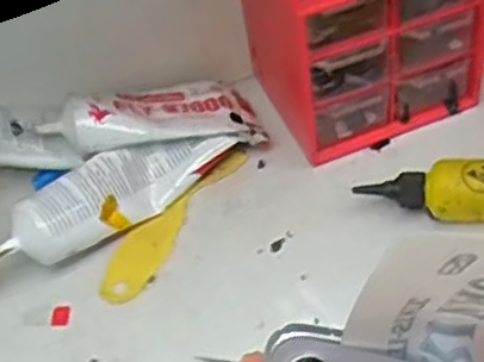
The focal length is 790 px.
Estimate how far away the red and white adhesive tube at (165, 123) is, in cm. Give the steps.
Edges: (36, 127), (255, 112)
Real span ≈ 13.4 cm
Apparent span = √((255 − 36)² + (127 − 112)²) = 220 px
Depth = focal length × real span ÷ apparent span = 790 × 13.4 ÷ 220 = 48.1 cm
